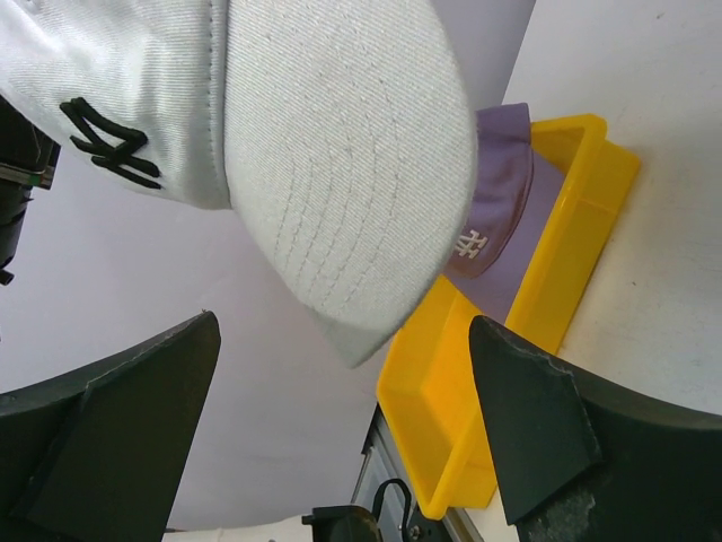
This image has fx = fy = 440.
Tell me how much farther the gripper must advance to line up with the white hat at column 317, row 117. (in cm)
About 1.7 centimetres along the axis.
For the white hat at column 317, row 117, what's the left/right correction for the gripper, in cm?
Probably 0.5 centimetres left.
